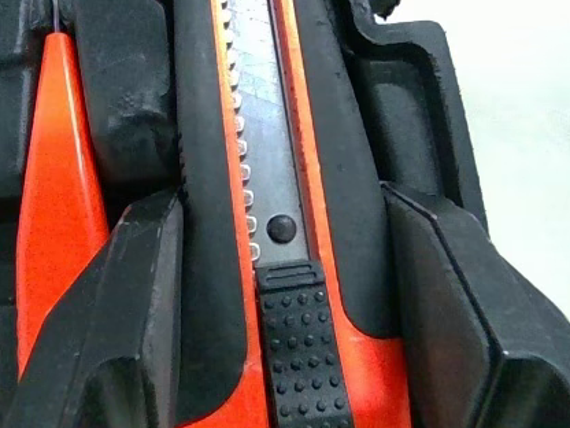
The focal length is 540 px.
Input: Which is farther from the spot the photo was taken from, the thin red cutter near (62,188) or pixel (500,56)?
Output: pixel (500,56)
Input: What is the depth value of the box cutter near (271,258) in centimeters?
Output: around 9.6 cm
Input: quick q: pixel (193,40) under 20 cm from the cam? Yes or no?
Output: yes
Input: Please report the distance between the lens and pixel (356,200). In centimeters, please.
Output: around 9.8 cm
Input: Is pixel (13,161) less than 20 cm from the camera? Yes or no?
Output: yes
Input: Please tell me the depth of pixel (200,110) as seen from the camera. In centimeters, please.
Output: around 9.8 cm
